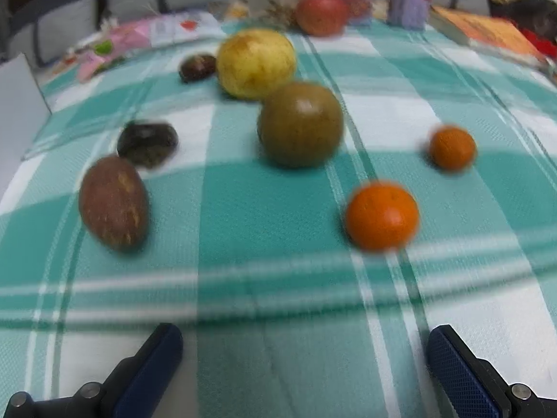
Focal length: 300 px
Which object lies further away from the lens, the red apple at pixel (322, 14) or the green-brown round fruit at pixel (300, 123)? The red apple
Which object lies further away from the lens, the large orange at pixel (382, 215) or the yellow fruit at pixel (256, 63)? The yellow fruit
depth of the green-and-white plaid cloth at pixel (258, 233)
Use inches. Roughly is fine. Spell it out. Five inches
